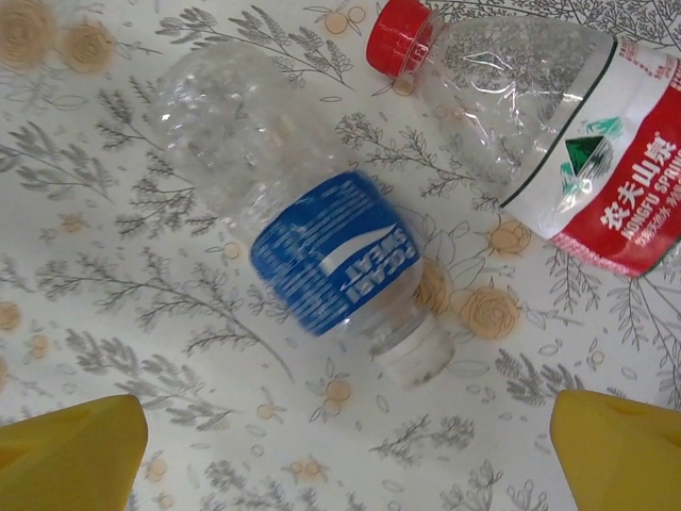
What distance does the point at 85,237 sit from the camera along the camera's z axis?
23.4cm

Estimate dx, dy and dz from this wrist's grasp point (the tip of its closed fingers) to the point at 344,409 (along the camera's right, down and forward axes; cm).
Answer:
(-0.1, 4.7, 12.8)

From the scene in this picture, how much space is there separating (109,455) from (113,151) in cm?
19.6

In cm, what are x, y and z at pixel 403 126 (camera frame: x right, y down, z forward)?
(3.0, -6.5, 21.0)

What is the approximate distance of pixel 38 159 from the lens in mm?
235

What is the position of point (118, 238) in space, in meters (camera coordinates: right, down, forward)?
(-0.126, -0.009, 0.232)

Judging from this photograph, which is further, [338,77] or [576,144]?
[338,77]

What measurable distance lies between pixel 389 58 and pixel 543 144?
0.237 ft

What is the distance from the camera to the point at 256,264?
16.2 cm

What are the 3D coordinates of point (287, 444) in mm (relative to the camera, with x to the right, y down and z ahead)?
(-30, 103, 226)

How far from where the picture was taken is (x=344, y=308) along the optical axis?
15.4 cm

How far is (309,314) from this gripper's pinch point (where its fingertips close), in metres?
0.07

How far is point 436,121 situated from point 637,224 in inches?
3.88

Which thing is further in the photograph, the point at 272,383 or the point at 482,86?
the point at 272,383

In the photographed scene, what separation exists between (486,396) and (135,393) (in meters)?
0.19

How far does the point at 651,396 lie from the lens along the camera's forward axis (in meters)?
0.20

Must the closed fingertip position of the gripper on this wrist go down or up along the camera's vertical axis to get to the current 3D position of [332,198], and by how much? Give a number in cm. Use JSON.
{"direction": "up", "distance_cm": 5.7}

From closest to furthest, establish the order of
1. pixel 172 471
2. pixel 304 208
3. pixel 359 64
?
pixel 304 208
pixel 359 64
pixel 172 471

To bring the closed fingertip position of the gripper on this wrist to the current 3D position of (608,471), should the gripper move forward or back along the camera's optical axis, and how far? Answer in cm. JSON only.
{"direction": "back", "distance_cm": 1.7}

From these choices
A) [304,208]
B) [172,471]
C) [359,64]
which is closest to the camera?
[304,208]

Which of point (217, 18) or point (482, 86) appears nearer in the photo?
point (482, 86)

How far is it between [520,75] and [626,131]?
4.6cm

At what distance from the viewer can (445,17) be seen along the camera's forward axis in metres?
0.20

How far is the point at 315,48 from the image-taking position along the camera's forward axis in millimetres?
213

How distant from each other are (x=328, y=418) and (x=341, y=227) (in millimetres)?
119

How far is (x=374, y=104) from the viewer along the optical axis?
0.693ft

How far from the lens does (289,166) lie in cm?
16.5
